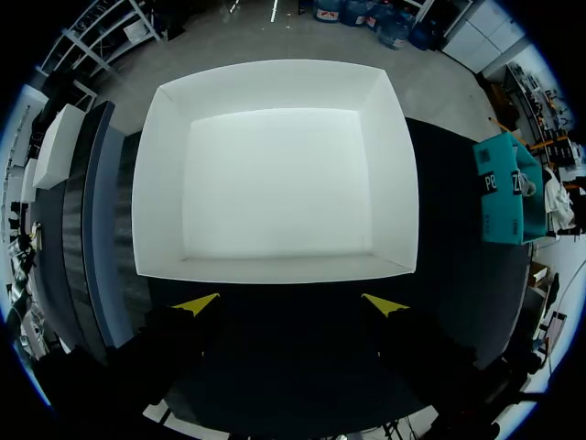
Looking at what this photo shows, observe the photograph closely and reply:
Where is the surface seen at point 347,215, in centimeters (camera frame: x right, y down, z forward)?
(10.3, -1.6, 34.7)

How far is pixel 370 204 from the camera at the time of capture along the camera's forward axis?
1.138ft

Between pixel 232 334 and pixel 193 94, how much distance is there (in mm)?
475

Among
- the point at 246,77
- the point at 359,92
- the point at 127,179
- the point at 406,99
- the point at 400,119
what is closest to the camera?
the point at 400,119

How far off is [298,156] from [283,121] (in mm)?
82

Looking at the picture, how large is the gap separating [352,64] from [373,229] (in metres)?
0.291

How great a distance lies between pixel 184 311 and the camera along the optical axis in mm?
72

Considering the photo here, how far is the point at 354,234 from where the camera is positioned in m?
0.348

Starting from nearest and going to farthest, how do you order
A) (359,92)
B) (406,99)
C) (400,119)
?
(400,119)
(359,92)
(406,99)

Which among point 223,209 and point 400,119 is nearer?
point 400,119

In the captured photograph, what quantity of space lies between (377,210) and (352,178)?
0.253ft

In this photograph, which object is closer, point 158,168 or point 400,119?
point 400,119

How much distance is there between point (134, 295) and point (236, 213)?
36.2cm

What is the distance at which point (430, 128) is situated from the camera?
0.351m

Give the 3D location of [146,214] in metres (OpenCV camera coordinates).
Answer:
(-0.218, -0.015, 0.233)

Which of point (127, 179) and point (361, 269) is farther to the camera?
point (127, 179)

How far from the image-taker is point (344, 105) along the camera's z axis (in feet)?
1.091

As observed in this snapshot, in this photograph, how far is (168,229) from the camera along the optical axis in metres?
0.291

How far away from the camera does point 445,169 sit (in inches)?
13.78

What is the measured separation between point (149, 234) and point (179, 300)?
184 mm

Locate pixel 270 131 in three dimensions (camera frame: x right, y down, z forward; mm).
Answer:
(-41, -181, 346)

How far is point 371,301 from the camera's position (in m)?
0.088

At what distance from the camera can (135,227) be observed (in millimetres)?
205
